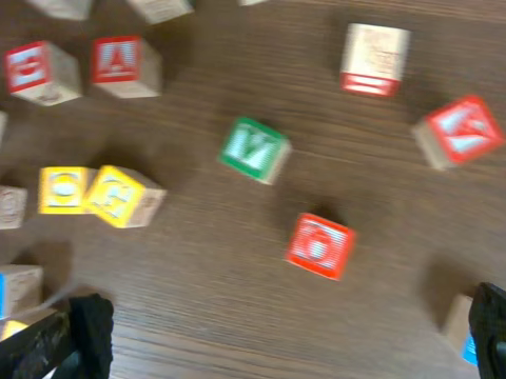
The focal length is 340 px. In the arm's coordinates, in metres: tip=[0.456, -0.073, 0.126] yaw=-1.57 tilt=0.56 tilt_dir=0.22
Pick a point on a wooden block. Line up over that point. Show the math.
Wooden block: pixel (42, 68)
Where the gripper would land: (303, 266)
Gap right in the image: about -0.177 m
Gap up in the image: about 0.126 m
Image right, in the arm's axes = (cos(yaw), sin(yaw)) = (cos(-1.57), sin(-1.57)) = (0.001, -1.000)
Image up, in the arm's axes = (-sin(yaw), cos(yaw)) = (1.000, 0.001)
Move = gap right * image right + gap up * image up = -0.177 * (0.001, -1.000) + 0.126 * (1.000, 0.001) = (0.126, 0.177) m
Target = tip + move = (0.456, -0.073) + (0.126, 0.177) = (0.582, 0.104) m
Distance to move = sqrt(0.126^2 + 0.177^2) = 0.217 m
Lined up before moving (within 0.02 m)? 0.217 >= 0.02, so no
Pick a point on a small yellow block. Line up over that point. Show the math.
Small yellow block: pixel (65, 180)
Where the gripper would land: (303, 266)
Gap right in the image: about -0.154 m
Gap up in the image: about 0.050 m
Image right, in the arm's axes = (cos(yaw), sin(yaw)) = (cos(-1.57), sin(-1.57)) = (0.001, -1.000)
Image up, in the arm's axes = (-sin(yaw), cos(yaw)) = (1.000, 0.001)
Move = gap right * image right + gap up * image up = -0.154 * (0.001, -1.000) + 0.050 * (1.000, 0.001) = (0.050, 0.154) m
Target = tip + move = (0.456, -0.073) + (0.050, 0.154) = (0.506, 0.081) m
Distance to move = sqrt(0.050^2 + 0.154^2) = 0.162 m
Lined up before moving (within 0.02 m)? 0.162 >= 0.02, so no
